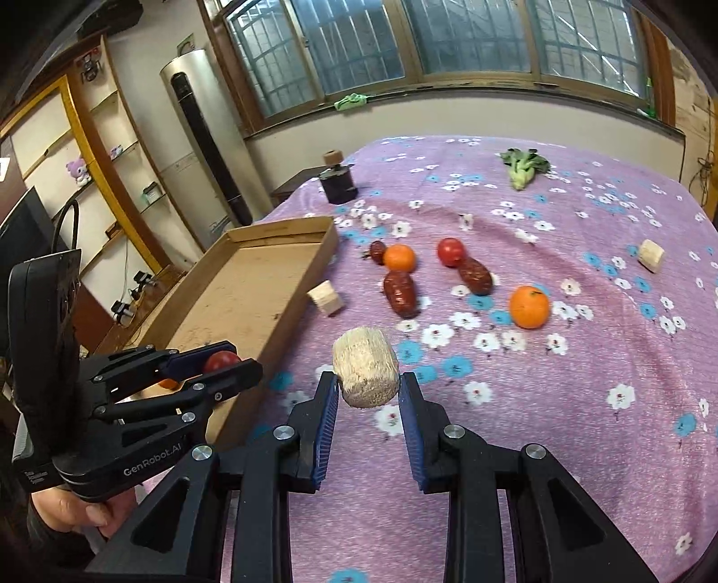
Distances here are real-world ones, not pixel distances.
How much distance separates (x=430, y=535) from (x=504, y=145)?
0.707 meters

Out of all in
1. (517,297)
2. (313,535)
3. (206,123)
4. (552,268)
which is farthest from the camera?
(206,123)

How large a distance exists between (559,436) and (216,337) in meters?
0.346

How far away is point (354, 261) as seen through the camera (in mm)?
329

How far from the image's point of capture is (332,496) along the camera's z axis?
0.156 metres

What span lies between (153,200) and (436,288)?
82.15 inches

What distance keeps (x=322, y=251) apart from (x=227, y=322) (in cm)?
14.3

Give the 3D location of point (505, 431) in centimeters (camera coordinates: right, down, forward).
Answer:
(9.5, 8.3, 15.8)

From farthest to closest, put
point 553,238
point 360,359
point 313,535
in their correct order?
point 553,238
point 313,535
point 360,359

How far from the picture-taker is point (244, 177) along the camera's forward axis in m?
1.705

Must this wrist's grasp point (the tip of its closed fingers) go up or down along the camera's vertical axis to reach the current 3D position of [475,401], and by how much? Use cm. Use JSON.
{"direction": "down", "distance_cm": 3.0}

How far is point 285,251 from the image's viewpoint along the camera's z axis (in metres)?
0.383

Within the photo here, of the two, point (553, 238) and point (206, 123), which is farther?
point (206, 123)

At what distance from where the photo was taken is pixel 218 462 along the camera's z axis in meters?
0.061

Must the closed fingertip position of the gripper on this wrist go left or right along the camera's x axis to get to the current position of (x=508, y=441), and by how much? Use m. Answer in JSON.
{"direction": "right", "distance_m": 0.094}

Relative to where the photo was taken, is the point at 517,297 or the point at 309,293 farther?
the point at 309,293

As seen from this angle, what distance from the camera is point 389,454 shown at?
0.170 metres

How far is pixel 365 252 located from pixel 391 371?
0.786ft

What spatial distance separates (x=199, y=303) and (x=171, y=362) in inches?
9.12

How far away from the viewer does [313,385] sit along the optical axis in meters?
0.225

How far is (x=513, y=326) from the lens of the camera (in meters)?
0.211

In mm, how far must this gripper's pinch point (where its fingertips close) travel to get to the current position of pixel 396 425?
74

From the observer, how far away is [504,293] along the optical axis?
0.235m

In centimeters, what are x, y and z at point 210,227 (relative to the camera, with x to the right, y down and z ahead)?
(-126.3, -66.4, 192.2)

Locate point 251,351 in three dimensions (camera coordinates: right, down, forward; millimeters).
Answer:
(-116, 44, 264)

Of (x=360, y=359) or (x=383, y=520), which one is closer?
(x=360, y=359)

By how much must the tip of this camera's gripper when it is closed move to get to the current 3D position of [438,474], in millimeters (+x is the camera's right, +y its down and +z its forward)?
(18, 7, -67)
